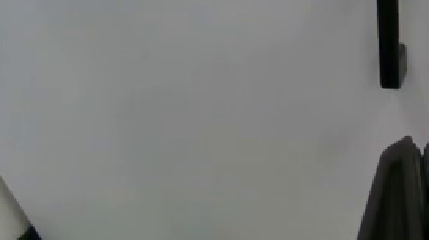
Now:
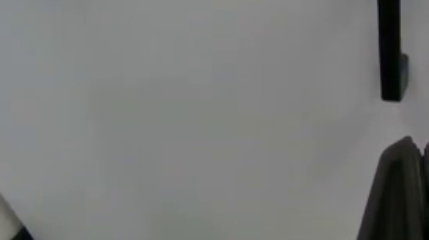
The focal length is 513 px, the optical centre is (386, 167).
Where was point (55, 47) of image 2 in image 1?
[70, 43]
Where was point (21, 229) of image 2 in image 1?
[29, 229]
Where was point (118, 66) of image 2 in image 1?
[129, 61]
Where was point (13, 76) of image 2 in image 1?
[28, 72]
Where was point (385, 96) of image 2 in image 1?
[384, 84]
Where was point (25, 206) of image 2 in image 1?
[35, 207]
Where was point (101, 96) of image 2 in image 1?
[112, 91]
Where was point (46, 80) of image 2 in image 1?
[59, 76]
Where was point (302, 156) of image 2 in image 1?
[305, 147]
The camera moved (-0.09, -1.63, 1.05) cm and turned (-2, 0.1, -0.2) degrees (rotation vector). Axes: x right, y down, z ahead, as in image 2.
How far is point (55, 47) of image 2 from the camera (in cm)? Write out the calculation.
Same point in image 1: (70, 43)
Lens distortion: too large to triangulate
Depth by eye ~ 28.2 cm
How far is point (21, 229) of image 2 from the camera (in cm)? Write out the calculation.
Same point in image 1: (29, 229)
Lens distortion: too large to triangulate
Depth by eye ~ 45.9 cm
